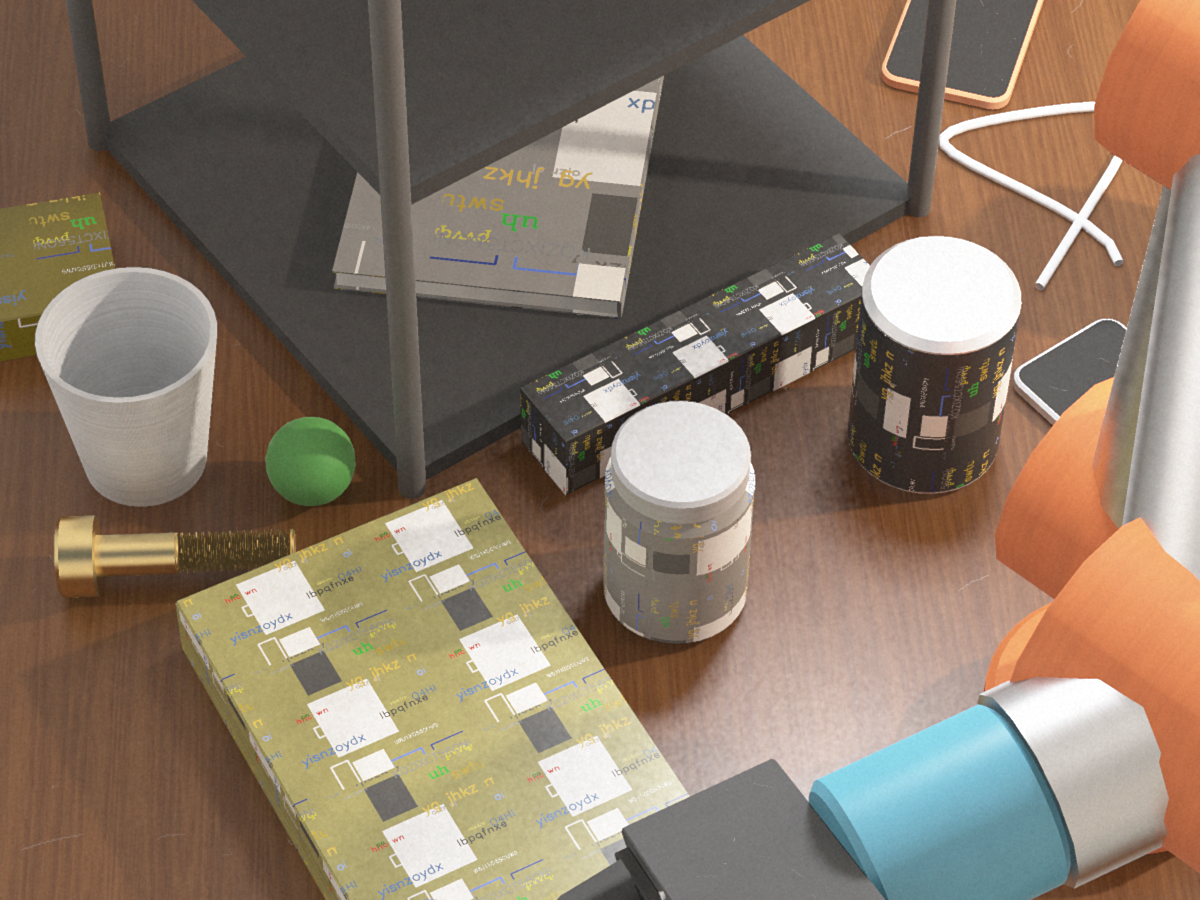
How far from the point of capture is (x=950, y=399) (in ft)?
4.990

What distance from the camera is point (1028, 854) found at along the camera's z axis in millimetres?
1098

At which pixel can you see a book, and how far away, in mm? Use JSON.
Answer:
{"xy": [426, 710], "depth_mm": 1452}

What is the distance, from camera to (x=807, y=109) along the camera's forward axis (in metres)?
1.733

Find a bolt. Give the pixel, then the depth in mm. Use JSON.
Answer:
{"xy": [153, 553], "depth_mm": 1518}

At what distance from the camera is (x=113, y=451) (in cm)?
152.9

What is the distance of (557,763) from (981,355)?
0.274 m

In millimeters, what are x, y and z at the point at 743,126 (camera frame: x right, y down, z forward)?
(76, -171, 1724)

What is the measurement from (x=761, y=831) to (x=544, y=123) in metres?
0.437

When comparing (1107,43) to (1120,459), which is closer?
(1120,459)

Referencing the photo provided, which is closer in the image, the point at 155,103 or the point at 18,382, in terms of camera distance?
the point at 18,382

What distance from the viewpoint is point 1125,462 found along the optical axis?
4.293 ft

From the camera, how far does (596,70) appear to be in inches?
58.07

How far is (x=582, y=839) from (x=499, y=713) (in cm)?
7.6

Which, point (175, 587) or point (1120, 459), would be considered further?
point (175, 587)

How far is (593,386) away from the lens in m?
1.566

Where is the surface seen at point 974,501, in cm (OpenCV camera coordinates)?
(18.1, 2.5, 157.7)

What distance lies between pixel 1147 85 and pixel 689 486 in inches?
13.55

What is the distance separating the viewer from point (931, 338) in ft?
4.909
